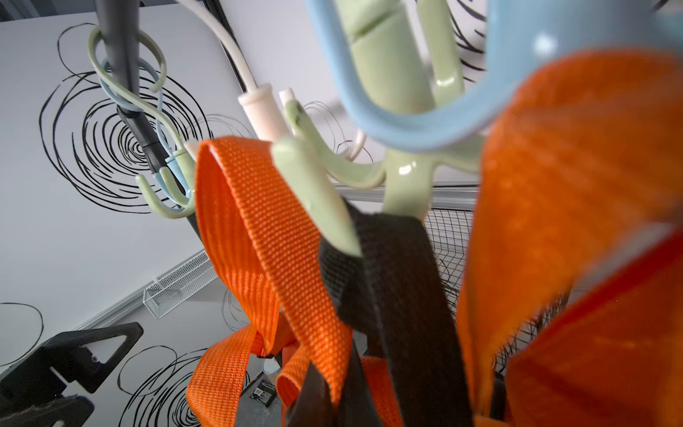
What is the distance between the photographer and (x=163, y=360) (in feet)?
2.092

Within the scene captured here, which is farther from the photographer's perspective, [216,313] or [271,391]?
[216,313]

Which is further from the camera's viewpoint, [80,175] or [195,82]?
[195,82]

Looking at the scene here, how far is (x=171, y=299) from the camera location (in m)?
0.567

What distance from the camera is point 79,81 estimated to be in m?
0.502

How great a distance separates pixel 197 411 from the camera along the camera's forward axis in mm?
161

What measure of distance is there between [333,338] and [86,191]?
2.329ft

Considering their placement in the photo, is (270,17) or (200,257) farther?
(200,257)

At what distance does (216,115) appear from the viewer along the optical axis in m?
0.665

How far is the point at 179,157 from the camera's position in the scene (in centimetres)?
19.0

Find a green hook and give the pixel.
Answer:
[318,192]

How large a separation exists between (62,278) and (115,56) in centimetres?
60.0

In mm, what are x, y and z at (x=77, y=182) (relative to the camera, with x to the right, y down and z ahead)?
(-554, -62, 512)

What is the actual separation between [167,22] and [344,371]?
2.667 feet

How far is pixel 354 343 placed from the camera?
3.28 inches

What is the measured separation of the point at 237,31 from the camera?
63.3cm

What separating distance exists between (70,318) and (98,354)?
1.364ft

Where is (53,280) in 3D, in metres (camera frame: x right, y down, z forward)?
(-0.593, 0.133, 0.501)

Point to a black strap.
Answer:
(392,266)
